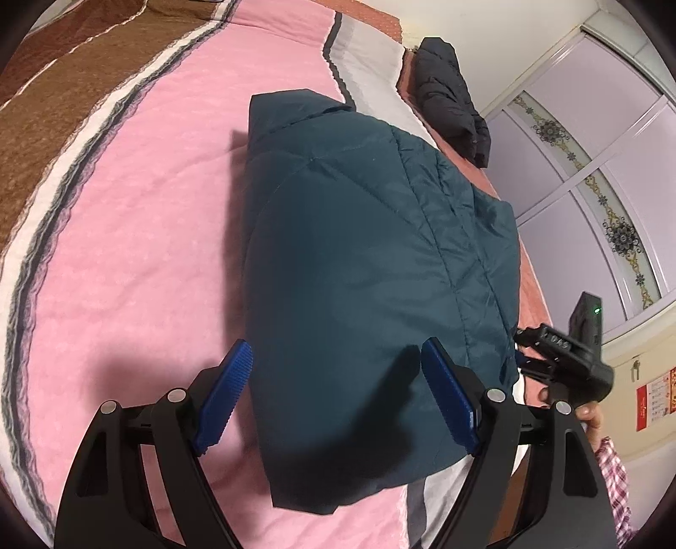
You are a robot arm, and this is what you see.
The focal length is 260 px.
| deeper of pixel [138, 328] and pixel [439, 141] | pixel [439, 141] |
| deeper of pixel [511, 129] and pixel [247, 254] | pixel [511, 129] |
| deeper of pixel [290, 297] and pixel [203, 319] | pixel [203, 319] |
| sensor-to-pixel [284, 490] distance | 10.1 cm |
